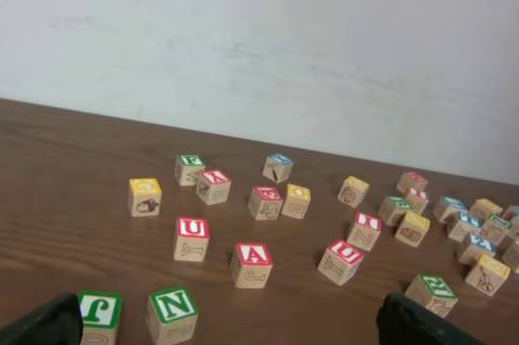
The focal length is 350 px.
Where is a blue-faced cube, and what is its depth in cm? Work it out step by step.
Position in the image: (465, 222)
Edges: (458, 240), (469, 214)
Size in the image = √((469 - 458)² + (240 - 214)²) = 28 px
Real size ≈ 3.9 cm
Distance from the camera = focal length × real size / size in the image = 350 × 3.9 / 28 = 48.8 cm
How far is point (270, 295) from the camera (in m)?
0.33
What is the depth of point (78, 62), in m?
0.55
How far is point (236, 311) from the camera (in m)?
0.30
